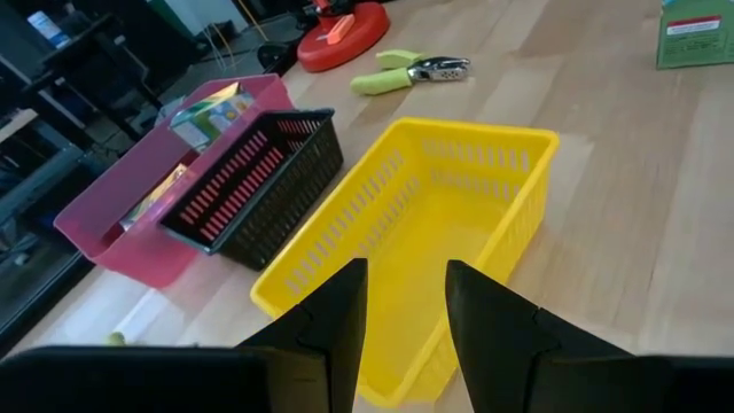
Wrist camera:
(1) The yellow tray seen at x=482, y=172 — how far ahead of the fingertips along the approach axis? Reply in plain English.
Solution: The yellow tray seen at x=482, y=172 is 13.6 cm ahead.
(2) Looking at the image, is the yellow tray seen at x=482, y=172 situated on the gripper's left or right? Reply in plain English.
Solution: I'm going with right.
